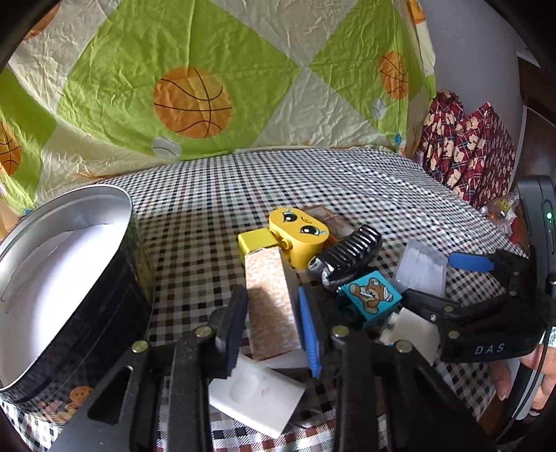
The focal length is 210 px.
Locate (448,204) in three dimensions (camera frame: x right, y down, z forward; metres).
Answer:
(0.368, -0.070, 0.325)

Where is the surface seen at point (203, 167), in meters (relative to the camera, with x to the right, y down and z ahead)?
(-0.133, -0.136, 0.382)

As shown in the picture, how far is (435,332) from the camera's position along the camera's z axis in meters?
0.101

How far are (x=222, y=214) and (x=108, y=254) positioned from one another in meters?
0.149

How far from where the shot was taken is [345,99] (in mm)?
426

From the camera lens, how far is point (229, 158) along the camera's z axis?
433 millimetres

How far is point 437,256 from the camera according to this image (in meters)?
0.181

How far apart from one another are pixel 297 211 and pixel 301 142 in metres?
0.344

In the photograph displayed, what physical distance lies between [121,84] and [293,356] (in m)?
0.475

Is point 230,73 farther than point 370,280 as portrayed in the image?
Yes

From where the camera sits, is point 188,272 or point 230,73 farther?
point 230,73

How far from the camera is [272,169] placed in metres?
0.379

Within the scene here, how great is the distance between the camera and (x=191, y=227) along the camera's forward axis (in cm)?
23.6

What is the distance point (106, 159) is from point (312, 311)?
492mm

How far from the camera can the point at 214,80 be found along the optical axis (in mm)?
315

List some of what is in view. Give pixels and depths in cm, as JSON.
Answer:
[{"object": "stiff speckled block", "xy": [271, 306], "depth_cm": 11.4}]

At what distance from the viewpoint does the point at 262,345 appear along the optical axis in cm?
9.8

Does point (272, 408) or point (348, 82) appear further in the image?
point (348, 82)
